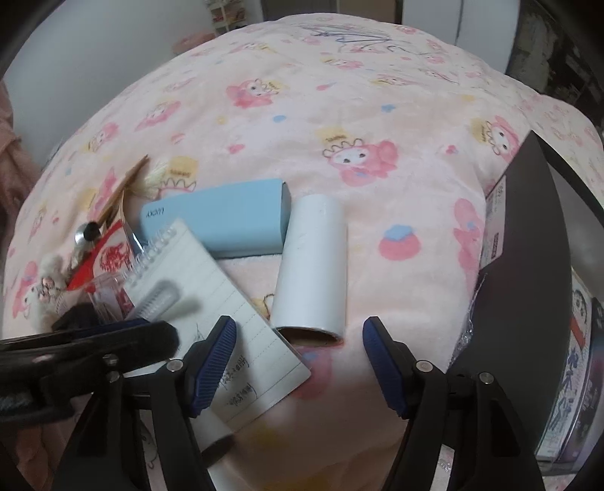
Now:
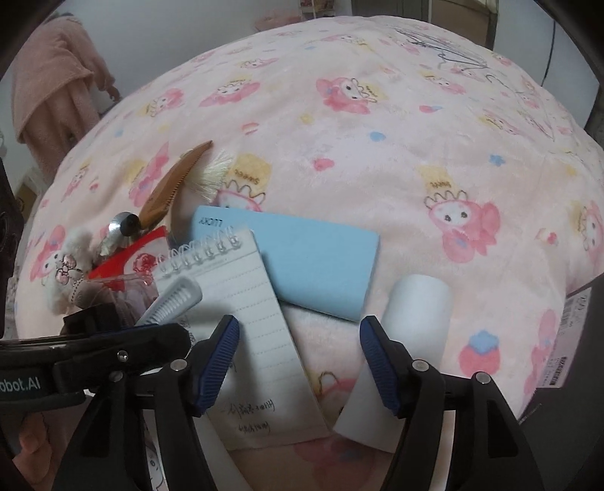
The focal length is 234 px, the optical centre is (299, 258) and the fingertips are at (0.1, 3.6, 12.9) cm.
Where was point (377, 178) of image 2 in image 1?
[279, 146]
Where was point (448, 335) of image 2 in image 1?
[354, 232]
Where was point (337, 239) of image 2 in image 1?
[250, 191]
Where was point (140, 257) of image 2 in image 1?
[104, 252]
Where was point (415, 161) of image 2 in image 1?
[312, 127]
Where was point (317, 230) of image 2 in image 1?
[234, 189]
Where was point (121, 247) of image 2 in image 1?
[87, 251]
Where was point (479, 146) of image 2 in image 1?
[372, 102]
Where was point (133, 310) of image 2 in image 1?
[109, 307]
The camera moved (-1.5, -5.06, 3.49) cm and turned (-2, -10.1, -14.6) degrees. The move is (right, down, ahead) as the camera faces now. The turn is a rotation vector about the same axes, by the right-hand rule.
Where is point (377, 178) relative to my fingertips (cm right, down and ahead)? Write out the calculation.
Match in image 1: (279, 146)
Lens distortion: too large to triangulate
Depth by eye ≈ 17.6 cm
Right of the camera ≈ 6.4 cm
Down from the camera ≈ -6.5 cm
Offset = (right, down, depth) - fingertips = (6.4, -6.5, 17.6) - (0.1, 3.6, 12.9) = (6.3, -10.1, 4.7) cm
Would closing now pinch that exact spot? no
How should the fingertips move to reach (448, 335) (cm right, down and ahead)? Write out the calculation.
Match in image 1: (354, 232)
Lens distortion: too large to triangulate
Depth by eye ≈ 11.3 cm
Right of the camera ≈ 8.9 cm
Down from the camera ≈ 4.6 cm
Offset = (right, down, depth) - fingertips = (8.9, 4.6, 11.3) - (0.1, 3.6, 12.9) = (8.8, 1.0, -1.6) cm
Would closing now pinch that exact spot? no
